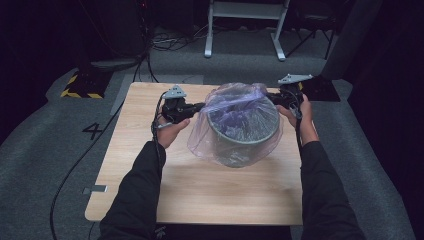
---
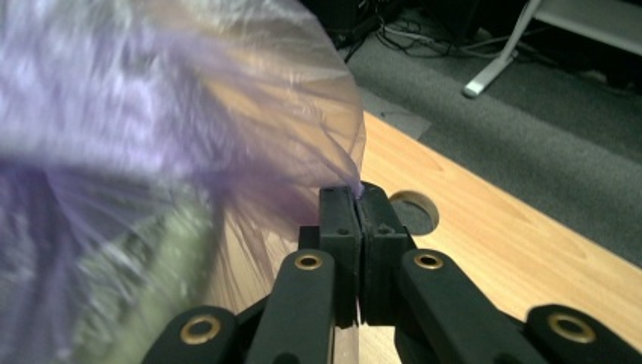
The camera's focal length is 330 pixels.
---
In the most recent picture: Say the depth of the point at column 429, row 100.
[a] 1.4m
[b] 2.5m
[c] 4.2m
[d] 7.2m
a

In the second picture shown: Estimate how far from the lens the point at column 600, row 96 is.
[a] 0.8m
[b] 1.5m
b

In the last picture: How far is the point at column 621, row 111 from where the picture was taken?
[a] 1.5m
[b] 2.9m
a

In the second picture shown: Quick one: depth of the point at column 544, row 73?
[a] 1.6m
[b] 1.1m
a

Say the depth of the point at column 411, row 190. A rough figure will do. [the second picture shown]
0.3m

